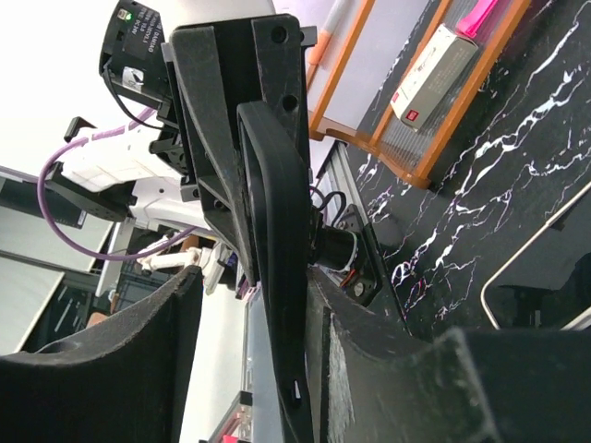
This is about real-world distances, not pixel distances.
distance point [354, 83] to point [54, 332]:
2886 mm
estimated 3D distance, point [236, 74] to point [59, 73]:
692 mm
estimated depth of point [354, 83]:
767 mm
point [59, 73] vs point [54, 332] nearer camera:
point [59, 73]
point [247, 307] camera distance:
1162 mm
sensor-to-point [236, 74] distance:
188 mm
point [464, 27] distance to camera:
475 mm
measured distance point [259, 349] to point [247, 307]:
239 mm
